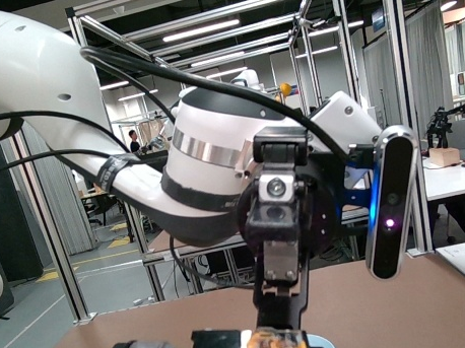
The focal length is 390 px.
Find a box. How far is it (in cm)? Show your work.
Pixel: (444, 157)
Opposite edges: (429, 157), (459, 157)
Size in pixels = 459 - 429 = 30 px
True size ≈ 19.3 cm
Depth = focal length · true size / size in pixels = 390 · 19.3 / 30 = 250.9 cm
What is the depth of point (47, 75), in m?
0.403
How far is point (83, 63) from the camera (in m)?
0.425
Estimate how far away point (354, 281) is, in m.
1.149
